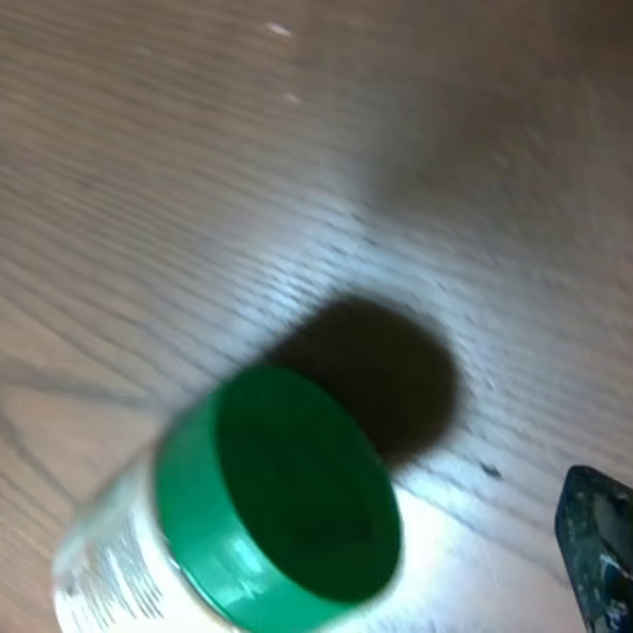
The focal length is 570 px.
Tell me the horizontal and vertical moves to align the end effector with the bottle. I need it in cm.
left by 0.5 centimeters, down by 2.4 centimeters
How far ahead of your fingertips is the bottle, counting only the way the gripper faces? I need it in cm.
2.0 centimeters
